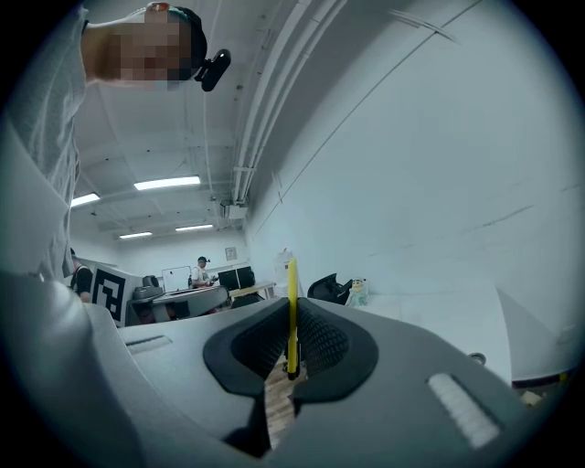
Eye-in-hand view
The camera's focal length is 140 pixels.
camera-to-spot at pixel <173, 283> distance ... 4.05 meters
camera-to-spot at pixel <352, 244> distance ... 1.10 meters
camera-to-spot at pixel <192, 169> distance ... 2.73 meters
